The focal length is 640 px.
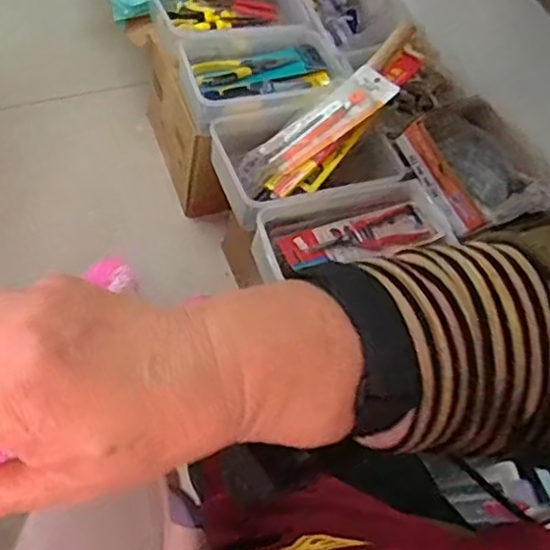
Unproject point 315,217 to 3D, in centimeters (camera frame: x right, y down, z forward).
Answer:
(5.2, -8.4, 94.4)

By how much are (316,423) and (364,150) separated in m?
0.84

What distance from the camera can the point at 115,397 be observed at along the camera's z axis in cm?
22.7

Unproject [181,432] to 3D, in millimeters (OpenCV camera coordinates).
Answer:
(-35, 57, 238)

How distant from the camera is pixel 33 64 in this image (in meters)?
1.30

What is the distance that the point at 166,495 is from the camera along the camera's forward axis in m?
0.33

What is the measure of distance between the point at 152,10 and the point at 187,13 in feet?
0.23

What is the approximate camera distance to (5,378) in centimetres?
21.5

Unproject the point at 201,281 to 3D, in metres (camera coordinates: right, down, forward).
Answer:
(-0.154, 0.013, 1.301)

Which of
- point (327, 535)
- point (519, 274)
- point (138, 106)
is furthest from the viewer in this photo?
point (138, 106)

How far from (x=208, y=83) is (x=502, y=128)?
1.504 feet

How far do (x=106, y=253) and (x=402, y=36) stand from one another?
2.233ft

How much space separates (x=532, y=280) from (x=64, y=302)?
0.20 metres

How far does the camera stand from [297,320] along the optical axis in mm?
265

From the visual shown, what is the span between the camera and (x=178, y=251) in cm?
130.1

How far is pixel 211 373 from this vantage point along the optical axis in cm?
24.6

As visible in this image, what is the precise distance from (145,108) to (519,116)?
2.289 feet

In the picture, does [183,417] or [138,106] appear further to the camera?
[138,106]

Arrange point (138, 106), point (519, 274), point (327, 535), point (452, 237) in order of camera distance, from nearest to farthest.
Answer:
point (519, 274) → point (327, 535) → point (452, 237) → point (138, 106)

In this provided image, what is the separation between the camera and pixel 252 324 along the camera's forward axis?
0.26 m

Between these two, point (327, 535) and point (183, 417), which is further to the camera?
point (327, 535)

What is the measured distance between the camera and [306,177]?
3.300 feet

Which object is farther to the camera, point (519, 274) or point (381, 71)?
point (381, 71)
